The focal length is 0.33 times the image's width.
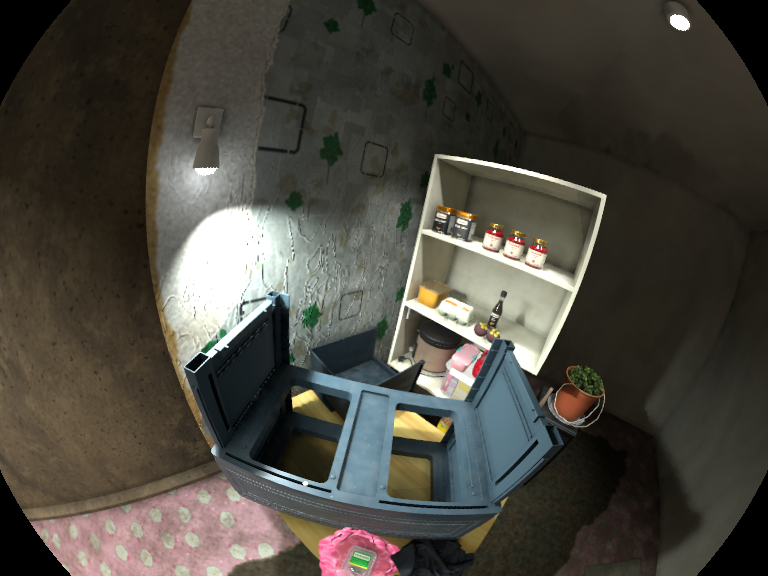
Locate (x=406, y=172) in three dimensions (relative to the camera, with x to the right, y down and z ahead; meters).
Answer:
(0.099, -0.507, 1.045)

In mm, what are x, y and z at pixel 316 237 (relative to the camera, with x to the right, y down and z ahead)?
(-232, -174, 849)

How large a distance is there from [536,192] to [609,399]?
2458mm

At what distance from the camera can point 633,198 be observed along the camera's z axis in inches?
56.17

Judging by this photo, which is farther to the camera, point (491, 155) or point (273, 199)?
point (491, 155)

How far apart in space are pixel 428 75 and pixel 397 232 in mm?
780

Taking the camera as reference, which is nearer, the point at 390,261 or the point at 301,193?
the point at 301,193

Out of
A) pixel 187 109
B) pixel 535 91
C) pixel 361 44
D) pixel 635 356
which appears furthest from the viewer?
pixel 635 356

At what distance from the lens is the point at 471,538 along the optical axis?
50.9cm

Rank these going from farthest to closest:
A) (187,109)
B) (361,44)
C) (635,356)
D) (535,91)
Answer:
1. (635,356)
2. (535,91)
3. (361,44)
4. (187,109)

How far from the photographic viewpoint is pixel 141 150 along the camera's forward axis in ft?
1.354

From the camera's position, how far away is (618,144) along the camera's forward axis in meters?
1.214

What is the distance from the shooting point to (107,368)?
48.9cm

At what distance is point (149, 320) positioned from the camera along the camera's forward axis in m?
0.606

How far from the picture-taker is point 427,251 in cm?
116.4

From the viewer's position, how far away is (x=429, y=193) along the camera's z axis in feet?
3.293

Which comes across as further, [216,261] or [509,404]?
[216,261]

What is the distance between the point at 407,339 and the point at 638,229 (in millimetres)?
2323

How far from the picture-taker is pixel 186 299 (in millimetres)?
575

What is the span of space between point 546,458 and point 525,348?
69.6 cm

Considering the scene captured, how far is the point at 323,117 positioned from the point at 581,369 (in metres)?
1.629

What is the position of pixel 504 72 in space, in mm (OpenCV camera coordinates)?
(745, -1333, 1060)

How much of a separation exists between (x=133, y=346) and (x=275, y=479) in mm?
687
